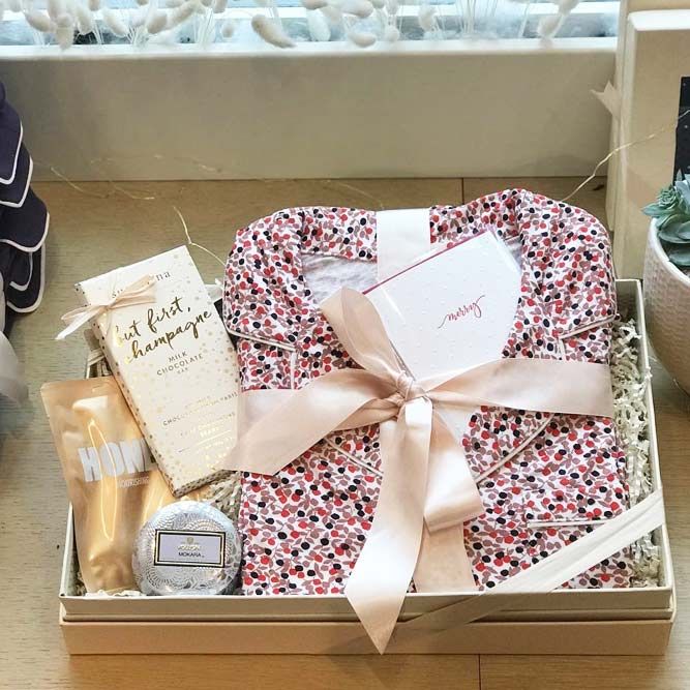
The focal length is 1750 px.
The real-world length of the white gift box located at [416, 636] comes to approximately 37 cm.
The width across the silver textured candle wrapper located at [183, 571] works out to 7 cm.
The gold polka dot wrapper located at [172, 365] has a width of 8 cm.
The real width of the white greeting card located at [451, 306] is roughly 9 cm.
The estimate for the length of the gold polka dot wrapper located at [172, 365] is 15 cm.
